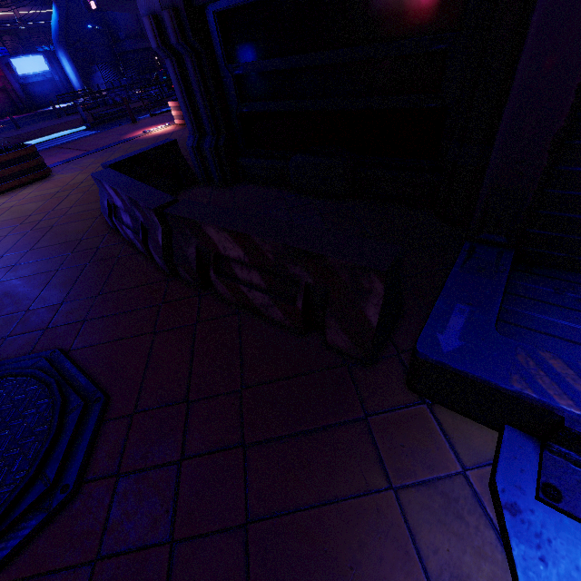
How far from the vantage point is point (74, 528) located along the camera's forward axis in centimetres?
180

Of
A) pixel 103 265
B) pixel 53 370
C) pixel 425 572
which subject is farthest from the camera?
pixel 103 265

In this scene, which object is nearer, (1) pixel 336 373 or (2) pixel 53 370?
(1) pixel 336 373

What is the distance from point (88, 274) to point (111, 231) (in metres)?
1.31

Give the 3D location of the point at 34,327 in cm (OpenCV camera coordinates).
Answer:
(-296, 42, 335)

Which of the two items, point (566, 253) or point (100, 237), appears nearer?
point (566, 253)

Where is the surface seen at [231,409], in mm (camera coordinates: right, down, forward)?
(-453, 923, 2246)

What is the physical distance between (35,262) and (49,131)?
1729cm

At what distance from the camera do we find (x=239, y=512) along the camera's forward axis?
175 centimetres

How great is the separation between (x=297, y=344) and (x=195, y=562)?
156 centimetres

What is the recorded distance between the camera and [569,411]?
1.50 metres

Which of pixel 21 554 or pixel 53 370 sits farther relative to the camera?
pixel 53 370

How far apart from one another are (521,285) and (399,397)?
150 centimetres

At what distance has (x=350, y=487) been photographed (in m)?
1.76

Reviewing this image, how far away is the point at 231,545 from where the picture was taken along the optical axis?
164 centimetres

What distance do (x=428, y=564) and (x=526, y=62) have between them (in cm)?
295

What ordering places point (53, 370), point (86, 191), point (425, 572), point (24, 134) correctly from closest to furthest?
point (425, 572) < point (53, 370) < point (86, 191) < point (24, 134)

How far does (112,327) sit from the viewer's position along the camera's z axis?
3.16 meters

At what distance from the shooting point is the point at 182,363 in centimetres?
265

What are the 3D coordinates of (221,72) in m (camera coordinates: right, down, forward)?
(-1.17, -3.69, 4.91)

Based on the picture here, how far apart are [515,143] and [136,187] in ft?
13.3

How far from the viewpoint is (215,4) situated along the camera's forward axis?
4281mm

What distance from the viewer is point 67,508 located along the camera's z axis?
1893 mm
